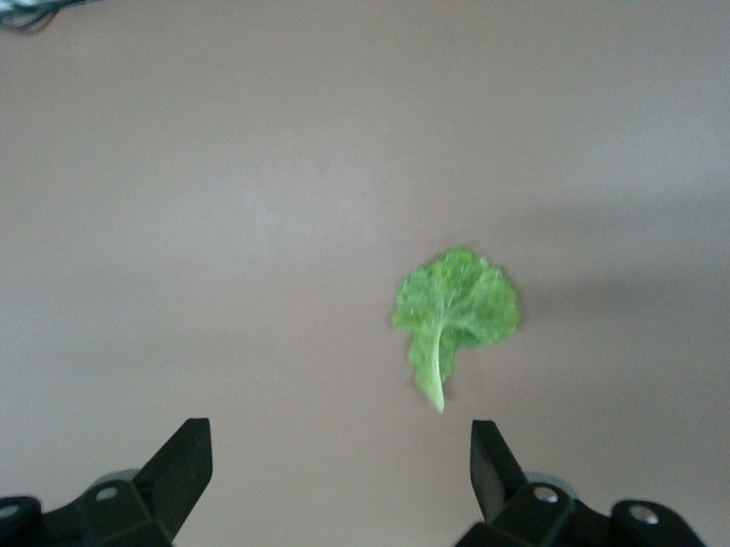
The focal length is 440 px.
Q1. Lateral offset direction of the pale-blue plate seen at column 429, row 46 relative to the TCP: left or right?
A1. I can't answer that: there isn't a pale-blue plate in the photo.

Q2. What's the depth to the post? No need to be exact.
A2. I can't find the post in this picture.

